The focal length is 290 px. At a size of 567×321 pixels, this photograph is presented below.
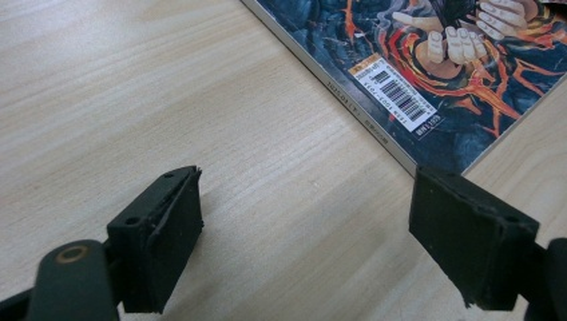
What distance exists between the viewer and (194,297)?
9.6cm

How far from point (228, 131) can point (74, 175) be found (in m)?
0.06

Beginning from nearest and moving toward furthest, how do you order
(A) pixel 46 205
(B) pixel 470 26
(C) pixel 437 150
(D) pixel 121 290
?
(D) pixel 121 290, (A) pixel 46 205, (C) pixel 437 150, (B) pixel 470 26

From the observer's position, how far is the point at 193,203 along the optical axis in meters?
0.09

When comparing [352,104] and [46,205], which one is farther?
[352,104]

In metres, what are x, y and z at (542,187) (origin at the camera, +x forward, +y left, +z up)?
(0.130, -0.117, -0.012)

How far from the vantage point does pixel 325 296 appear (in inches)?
3.96

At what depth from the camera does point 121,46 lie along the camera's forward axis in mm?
134

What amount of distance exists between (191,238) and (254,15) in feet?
0.40

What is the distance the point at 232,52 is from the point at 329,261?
0.341 feet

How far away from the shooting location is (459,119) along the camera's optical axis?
0.433ft

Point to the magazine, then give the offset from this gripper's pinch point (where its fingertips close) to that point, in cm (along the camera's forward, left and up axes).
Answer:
(435, 60), offset (3.0, -6.6, 5.7)

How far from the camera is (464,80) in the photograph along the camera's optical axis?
14.1 cm

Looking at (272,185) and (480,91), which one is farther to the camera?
(480,91)

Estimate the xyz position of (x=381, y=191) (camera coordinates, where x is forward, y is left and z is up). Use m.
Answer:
(0.120, -0.040, -0.013)

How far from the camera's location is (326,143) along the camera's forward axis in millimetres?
126

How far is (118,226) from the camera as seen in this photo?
2.37 inches

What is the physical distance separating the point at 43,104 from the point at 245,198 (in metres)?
0.09
